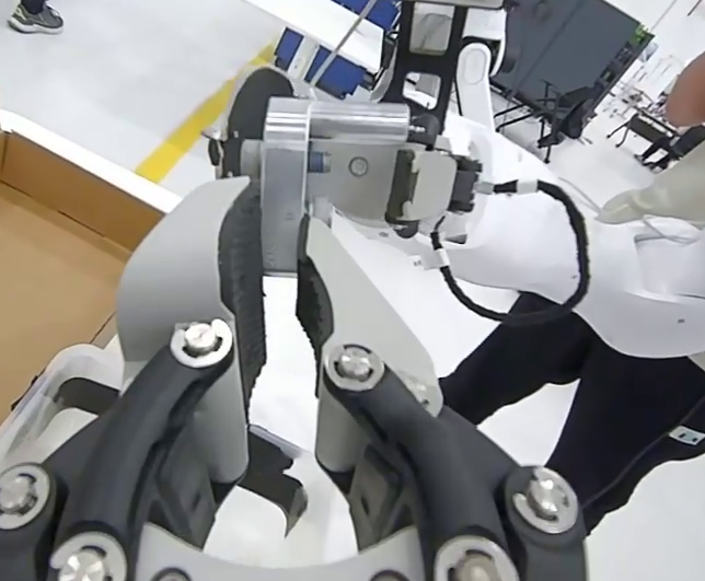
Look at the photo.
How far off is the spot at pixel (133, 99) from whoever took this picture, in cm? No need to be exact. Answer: 207 cm.
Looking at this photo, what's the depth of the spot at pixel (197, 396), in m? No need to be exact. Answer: 0.08 m.
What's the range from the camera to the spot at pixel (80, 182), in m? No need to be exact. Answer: 0.50 m.
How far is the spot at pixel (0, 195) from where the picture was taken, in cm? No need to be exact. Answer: 50 cm.
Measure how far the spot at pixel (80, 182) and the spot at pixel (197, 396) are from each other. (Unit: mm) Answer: 509 mm.
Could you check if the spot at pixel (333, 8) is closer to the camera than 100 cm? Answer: No.
